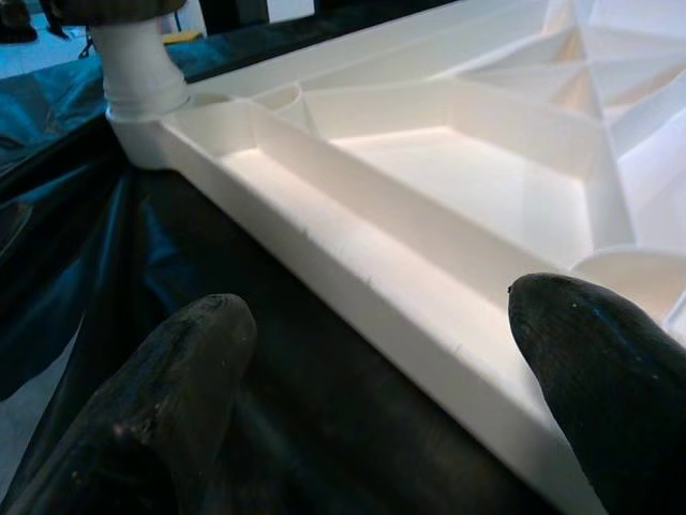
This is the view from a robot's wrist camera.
Calculate the distance from pixel (595, 358) to pixel (501, 150).
[A] 0.215 m
[B] 0.358 m
A
From this vantage point, how far off is pixel (227, 312)?
[A] 0.056 m
[B] 0.091 m
B
Tell me whether pixel (36, 329) is closer to the camera than pixel (66, 254).
[A] Yes
[B] No
A
